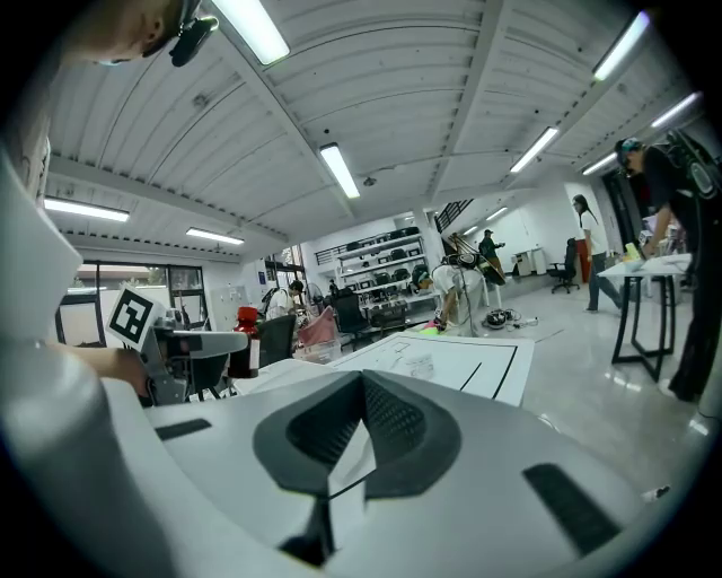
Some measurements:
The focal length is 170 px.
Operator: Estimate, in the real 3D scene, the distance from pixel (423, 294) to pixel (326, 274). Answer in feet. No need to be exact.
Robot: 8
Operator: Would you say pixel (326, 274) is behind pixel (436, 295), depth-wise, from the camera's view?
Robot: Yes
Operator: camera distance: pixel (302, 136) less than pixel (423, 294)?
Robot: Yes
Operator: Estimate the distance between the camera and pixel (443, 292). Answer in feet. No need to be exact.
Robot: 6
Operator: Is it more than 20 ft from the camera to pixel (512, 262)?
Robot: No
Operator: Tell me how far into the scene pixel (265, 241) sits, measured from the camera. Answer in feet. No need to be exact.
Robot: 13
